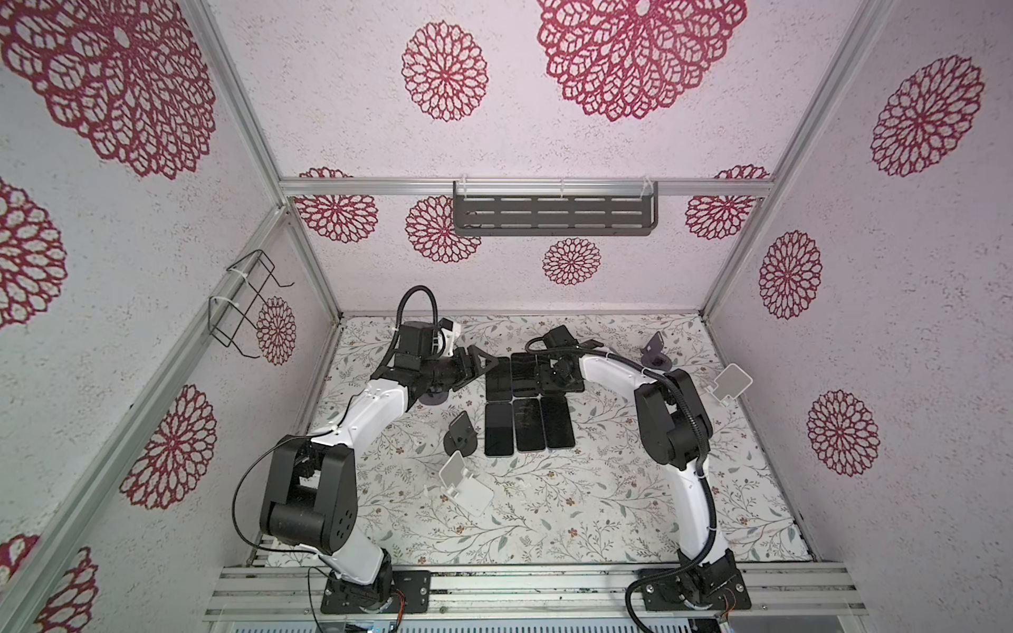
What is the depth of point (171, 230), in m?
0.662
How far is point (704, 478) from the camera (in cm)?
62.2
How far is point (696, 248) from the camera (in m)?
1.117
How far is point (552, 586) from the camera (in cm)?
76.9
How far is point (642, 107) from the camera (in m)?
0.837
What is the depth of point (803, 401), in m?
0.899
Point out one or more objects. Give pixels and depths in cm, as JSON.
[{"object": "phone on purple stand", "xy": [498, 384], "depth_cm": 108.0}, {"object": "phone on dark stand", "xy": [498, 414], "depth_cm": 100.1}, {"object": "dark grey round stand", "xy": [462, 437], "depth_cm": 91.0}, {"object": "white phone stand", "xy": [475, 496], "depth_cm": 87.4}]
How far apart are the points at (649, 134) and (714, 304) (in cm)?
59.4
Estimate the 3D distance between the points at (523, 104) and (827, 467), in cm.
100.0
